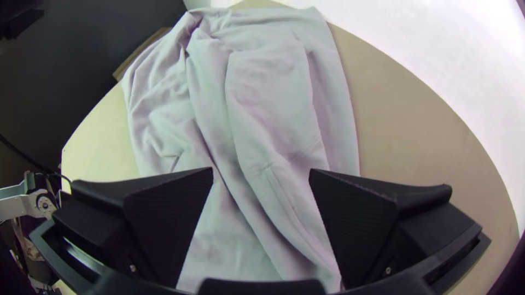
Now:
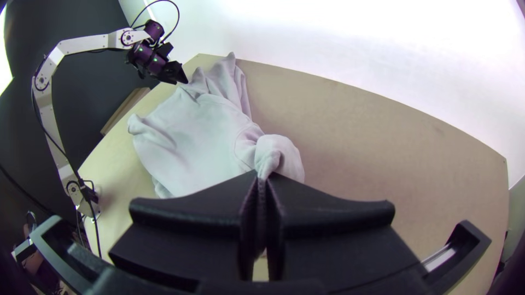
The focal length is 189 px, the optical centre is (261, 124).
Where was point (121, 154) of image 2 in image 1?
[110, 150]
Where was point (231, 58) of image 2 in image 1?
[317, 16]
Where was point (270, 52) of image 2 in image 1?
[389, 32]
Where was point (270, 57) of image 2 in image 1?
[385, 39]
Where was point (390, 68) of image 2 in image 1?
out of view
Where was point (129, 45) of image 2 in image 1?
out of view
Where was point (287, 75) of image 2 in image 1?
[413, 85]
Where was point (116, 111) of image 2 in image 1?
[134, 50]
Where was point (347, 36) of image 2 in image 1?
[507, 81]
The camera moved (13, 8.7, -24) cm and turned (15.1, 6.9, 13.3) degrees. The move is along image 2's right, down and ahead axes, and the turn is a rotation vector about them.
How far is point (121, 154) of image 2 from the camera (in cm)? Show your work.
Match in image 1: (110, 150)
Lens distortion: too large to triangulate
Depth by eye ≈ 43.9 cm
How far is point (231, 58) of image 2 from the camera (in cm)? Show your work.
Match in image 1: (317, 16)
Lens distortion: too large to triangulate
Depth by eye ≈ 60.3 cm
